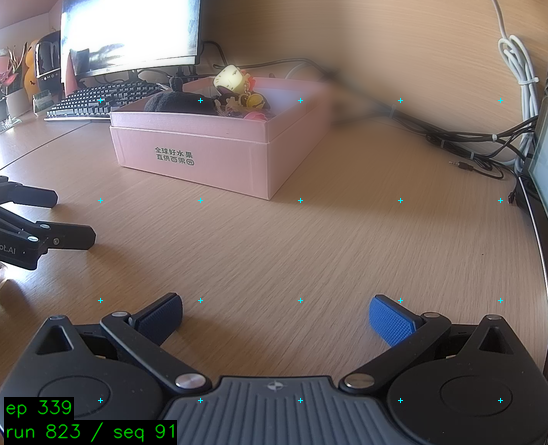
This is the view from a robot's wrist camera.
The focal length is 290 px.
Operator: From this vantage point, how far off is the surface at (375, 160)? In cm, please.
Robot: 30 centimetres
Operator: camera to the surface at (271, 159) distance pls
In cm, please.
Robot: 22 centimetres
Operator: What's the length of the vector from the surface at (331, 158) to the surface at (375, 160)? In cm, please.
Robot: 5 centimetres
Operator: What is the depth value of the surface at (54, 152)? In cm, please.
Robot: 36 centimetres
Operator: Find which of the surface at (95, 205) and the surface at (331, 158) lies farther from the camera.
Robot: the surface at (331, 158)
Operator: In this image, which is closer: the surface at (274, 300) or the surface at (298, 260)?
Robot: the surface at (274, 300)
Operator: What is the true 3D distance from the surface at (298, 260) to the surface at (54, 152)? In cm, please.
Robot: 44 centimetres
